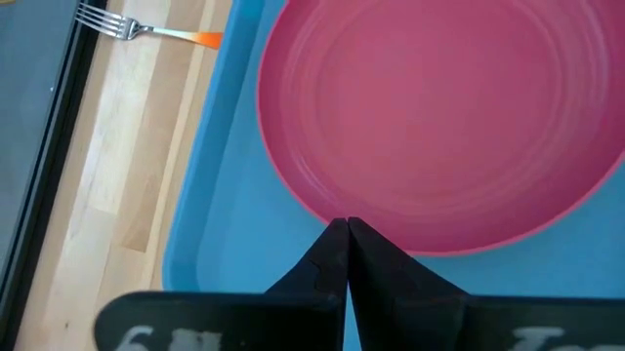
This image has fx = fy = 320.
Question: What distance separates the spot at 415,146 from the camera (m)?
Answer: Close to 0.243 m.

Question: How much farther into the scene does the spot at 26,249 lie than the spot at 234,278 (m)?
Answer: The spot at 26,249 is 0.075 m farther back.

Question: Please tell me the depth of the spot at 288,25 as seen from the camera. Use m.
Answer: Around 0.271 m.

Question: From this vantage point, how far off is the spot at 440,36 (m)?
Answer: 0.251 m from the camera.

